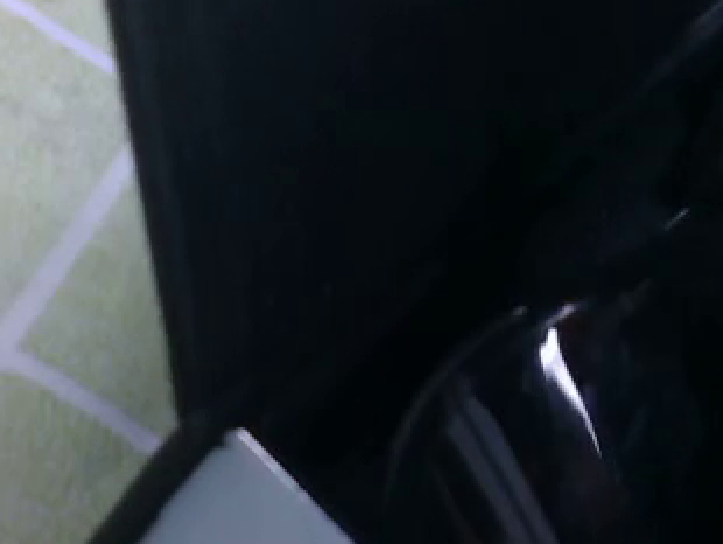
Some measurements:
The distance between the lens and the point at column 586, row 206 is 154 millimetres.
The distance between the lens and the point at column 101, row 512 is 143 millimetres.
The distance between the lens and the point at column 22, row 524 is 138 millimetres.
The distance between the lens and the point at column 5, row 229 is 159 millimetres.
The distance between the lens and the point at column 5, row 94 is 171 millimetres.
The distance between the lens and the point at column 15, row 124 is 169 millimetres.
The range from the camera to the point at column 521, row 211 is 146 millimetres.
